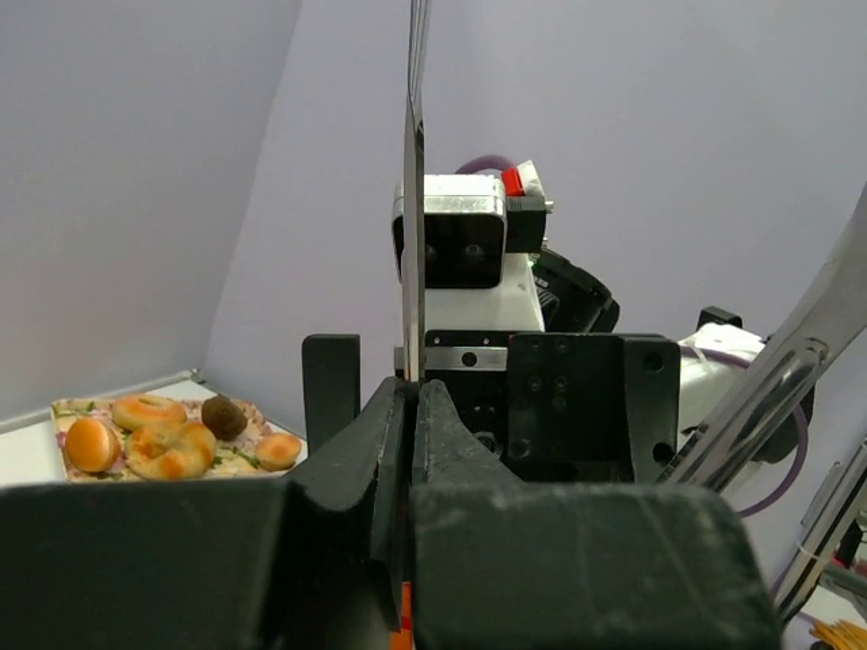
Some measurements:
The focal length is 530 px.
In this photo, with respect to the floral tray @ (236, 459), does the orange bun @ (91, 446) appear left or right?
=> left
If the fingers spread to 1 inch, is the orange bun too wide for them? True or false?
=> true
